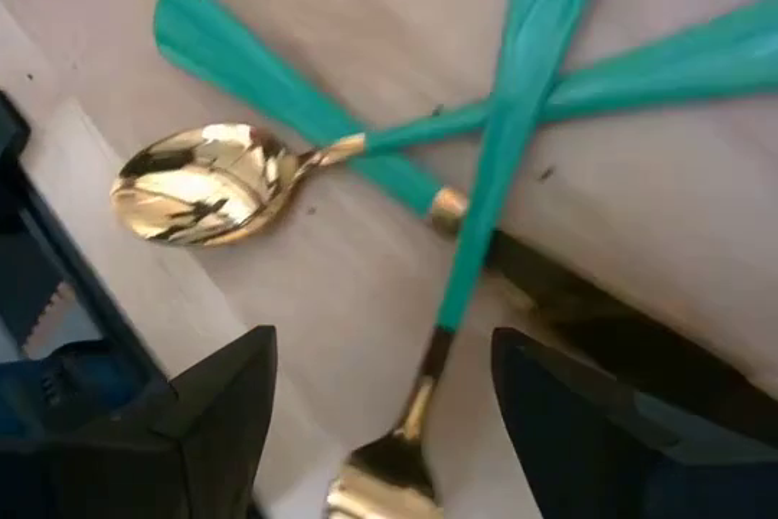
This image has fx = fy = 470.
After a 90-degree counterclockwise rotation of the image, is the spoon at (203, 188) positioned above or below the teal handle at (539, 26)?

below

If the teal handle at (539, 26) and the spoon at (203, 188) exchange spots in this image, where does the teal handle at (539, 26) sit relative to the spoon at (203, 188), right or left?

left

